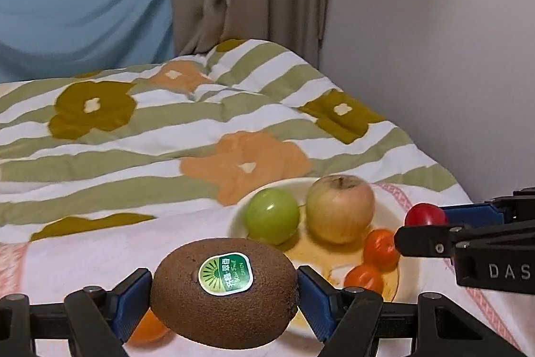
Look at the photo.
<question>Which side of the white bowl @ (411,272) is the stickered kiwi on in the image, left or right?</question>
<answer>left</answer>
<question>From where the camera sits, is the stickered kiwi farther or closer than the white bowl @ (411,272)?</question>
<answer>closer</answer>
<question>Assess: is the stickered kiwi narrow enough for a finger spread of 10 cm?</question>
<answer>yes</answer>
